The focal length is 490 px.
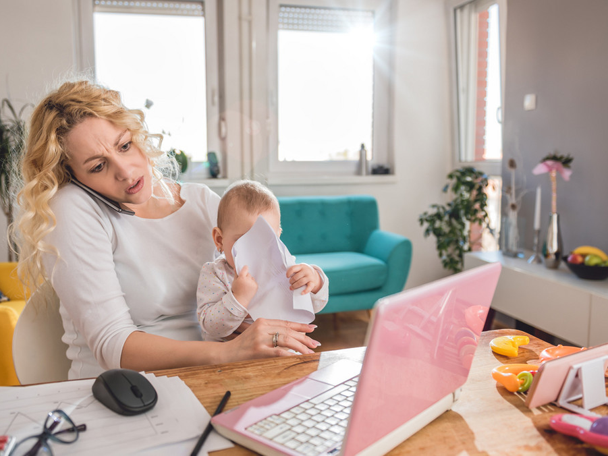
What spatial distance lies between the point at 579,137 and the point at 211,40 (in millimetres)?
2558

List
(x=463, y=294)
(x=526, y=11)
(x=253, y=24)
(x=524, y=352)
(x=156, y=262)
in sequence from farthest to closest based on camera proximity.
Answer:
(x=253, y=24) → (x=526, y=11) → (x=156, y=262) → (x=524, y=352) → (x=463, y=294)

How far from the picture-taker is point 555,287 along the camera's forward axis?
2.41 m

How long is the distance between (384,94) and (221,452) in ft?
12.8

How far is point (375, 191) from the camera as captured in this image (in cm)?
405

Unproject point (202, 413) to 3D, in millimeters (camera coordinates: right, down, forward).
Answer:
(-137, 252, 655)

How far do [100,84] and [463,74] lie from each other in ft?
11.5

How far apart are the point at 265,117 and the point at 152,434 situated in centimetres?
336

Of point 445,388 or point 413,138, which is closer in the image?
point 445,388

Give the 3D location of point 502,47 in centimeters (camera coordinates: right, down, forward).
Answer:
(137, -125, 348)

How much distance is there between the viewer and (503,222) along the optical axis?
126 inches

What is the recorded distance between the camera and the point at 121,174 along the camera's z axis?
3.36 ft

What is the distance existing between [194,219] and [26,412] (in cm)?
64

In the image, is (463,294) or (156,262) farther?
(156,262)

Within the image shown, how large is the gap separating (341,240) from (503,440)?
299cm

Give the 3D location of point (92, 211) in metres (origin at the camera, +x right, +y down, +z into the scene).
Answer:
(-0.44, -0.03, 1.00)

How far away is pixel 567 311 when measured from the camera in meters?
2.34

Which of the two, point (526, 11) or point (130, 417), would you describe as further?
point (526, 11)

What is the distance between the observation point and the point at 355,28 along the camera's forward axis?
400cm

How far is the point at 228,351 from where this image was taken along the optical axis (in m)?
0.90

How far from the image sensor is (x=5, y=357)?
1.88 metres

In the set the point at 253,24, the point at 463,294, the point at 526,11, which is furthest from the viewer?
the point at 253,24

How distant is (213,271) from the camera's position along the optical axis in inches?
42.9
